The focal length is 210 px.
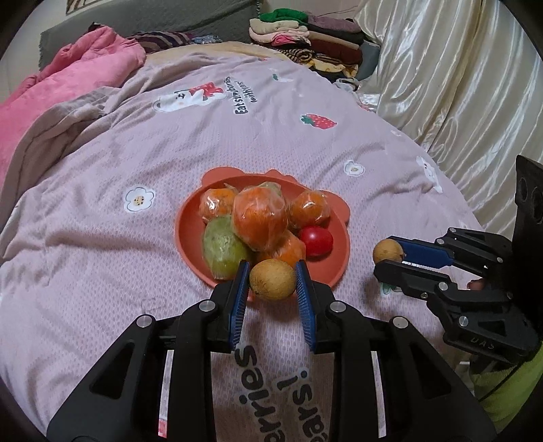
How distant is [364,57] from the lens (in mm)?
1244

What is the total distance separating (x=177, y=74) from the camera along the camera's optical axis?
43.5 centimetres

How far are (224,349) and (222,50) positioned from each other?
1254mm

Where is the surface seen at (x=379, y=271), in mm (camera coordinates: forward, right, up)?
(121, 71, -35)

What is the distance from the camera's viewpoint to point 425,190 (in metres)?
0.302

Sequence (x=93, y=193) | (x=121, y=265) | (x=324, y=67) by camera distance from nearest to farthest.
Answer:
(x=121, y=265) < (x=93, y=193) < (x=324, y=67)

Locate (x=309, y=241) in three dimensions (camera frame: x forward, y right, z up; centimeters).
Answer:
(17.7, 3.3, -2.1)

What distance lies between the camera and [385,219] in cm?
22.4

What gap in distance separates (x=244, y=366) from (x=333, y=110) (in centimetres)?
48.1

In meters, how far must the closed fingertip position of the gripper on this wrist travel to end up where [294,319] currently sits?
0.054

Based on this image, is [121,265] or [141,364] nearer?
[141,364]

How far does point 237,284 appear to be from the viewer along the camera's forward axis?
95mm

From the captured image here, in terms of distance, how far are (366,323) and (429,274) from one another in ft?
0.233

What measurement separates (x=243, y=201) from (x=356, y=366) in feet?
0.363

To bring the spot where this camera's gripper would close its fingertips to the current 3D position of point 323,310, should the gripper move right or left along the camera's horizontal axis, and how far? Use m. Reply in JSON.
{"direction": "right", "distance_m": 0.022}

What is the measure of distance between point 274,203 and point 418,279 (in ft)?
0.347

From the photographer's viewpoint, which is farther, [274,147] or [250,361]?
[274,147]

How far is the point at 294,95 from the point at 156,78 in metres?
0.341

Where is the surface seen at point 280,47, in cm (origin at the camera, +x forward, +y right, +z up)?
(114.7, 6.8, 123.2)

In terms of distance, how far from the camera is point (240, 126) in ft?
0.960

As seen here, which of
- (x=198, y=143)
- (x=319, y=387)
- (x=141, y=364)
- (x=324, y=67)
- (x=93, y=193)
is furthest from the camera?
(x=324, y=67)

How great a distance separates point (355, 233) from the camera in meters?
0.203

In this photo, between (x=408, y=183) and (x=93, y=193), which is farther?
(x=408, y=183)

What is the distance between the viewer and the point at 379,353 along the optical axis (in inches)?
2.45

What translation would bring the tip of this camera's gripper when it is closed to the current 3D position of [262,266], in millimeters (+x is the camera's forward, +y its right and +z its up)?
(-19, -5, 9)

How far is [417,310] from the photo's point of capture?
0.160 m

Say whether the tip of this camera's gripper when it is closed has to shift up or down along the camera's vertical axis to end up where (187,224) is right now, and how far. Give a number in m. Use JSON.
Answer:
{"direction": "up", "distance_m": 0.028}
